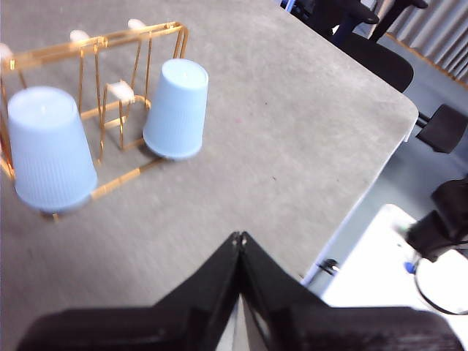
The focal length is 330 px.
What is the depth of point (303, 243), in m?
0.469
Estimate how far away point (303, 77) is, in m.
0.718
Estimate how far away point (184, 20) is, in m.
0.715
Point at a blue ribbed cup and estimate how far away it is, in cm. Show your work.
Pixel: (172, 131)
Opposite edges: (170, 158), (181, 58)
Span in the image = √((181 - 170)² + (158 - 58)²) = 101 px
Actual span ≈ 13.1 cm
Distance from the camera = focal length · actual span / span in the image = 330 · 13.1 / 101 = 42.8 cm
